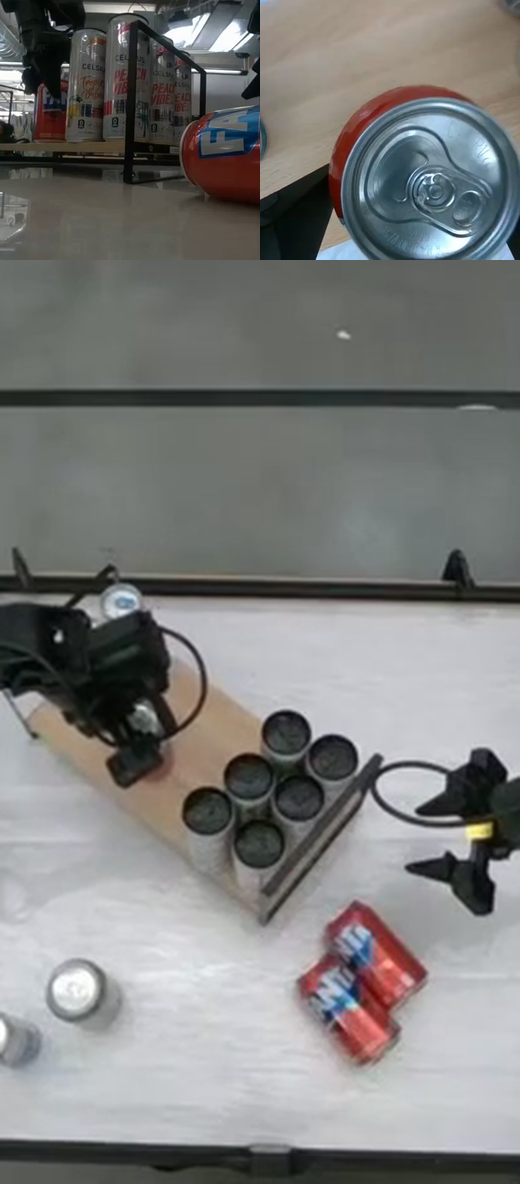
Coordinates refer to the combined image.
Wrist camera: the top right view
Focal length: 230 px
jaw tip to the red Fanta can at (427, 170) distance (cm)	3.8
